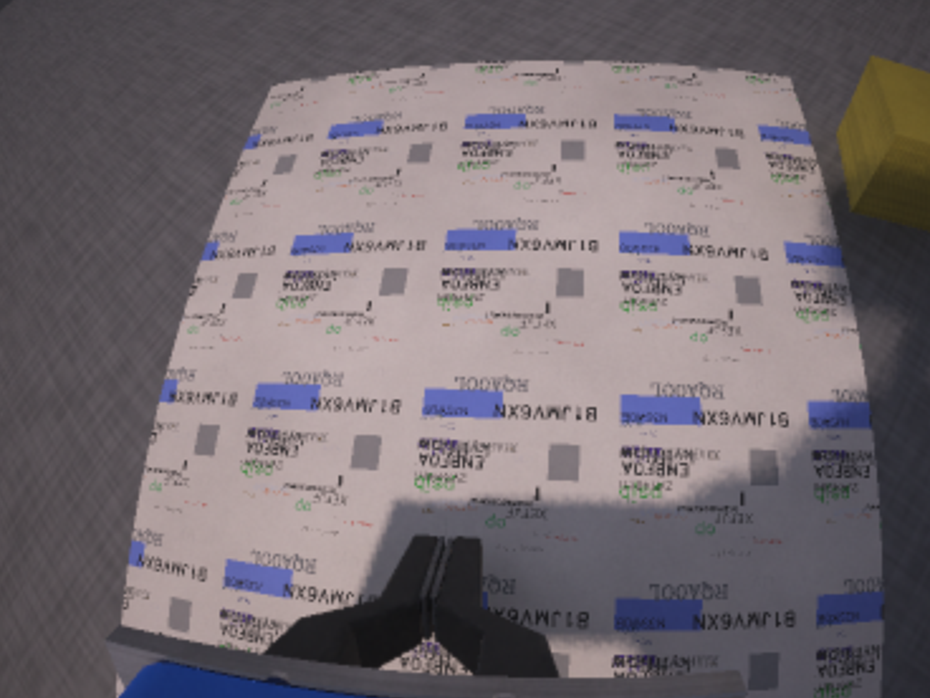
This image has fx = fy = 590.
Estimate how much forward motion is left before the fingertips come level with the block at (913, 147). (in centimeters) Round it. About 3 centimeters
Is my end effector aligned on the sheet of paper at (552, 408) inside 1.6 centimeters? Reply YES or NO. NO
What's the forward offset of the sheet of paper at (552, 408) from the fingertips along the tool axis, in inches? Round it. About 1 inch
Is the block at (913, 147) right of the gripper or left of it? Right
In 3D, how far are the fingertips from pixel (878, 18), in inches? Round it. About 12 inches
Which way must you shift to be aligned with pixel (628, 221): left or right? Right
